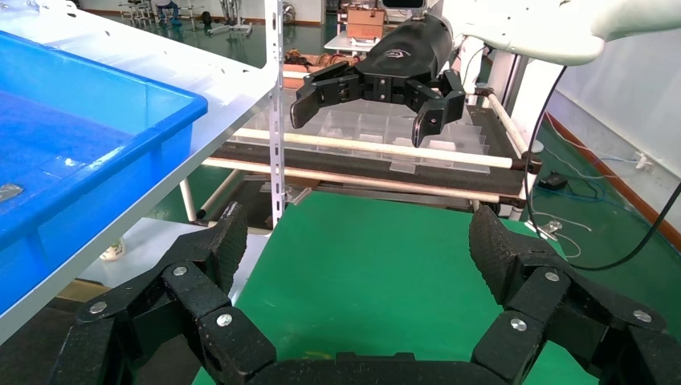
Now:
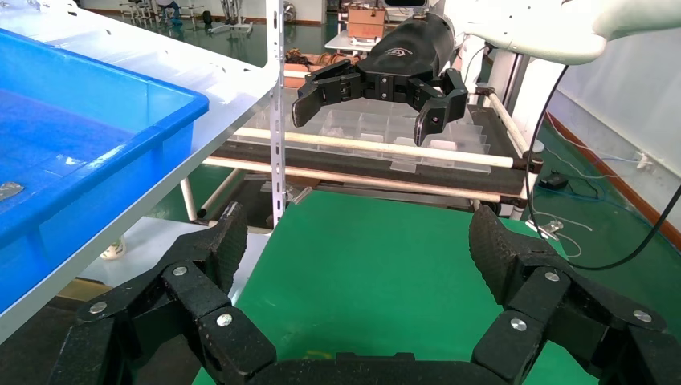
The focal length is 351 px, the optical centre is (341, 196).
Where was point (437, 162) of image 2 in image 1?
[436, 163]
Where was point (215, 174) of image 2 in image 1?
[214, 175]
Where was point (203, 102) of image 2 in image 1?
[202, 103]
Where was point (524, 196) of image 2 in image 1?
[523, 197]
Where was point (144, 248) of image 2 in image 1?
[144, 248]
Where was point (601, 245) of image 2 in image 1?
[601, 245]
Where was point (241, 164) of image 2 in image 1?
[240, 164]
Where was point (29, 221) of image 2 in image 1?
[28, 223]
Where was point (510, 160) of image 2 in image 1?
[509, 160]
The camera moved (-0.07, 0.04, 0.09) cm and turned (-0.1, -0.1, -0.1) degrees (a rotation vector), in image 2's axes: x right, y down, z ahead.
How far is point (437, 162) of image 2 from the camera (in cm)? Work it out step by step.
Same point in image 1: (436, 163)
Lens distortion: small
With the camera's turn undone = (436, 163) rotated by (0.1, 0.1, 0.1) degrees = (437, 163)
Disparity in y = 163 − 162 = 1 px, too small to triangulate
Depth by eye ≈ 102.5 cm
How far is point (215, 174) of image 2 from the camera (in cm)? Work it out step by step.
Same point in image 1: (214, 175)
Lens distortion: small
With the camera's turn undone = (214, 175) rotated by (0.1, 0.1, 0.1) degrees = (215, 174)
Disparity in x = 215 − 215 = 0 px, too small to triangulate
Depth by eye ≈ 210.5 cm
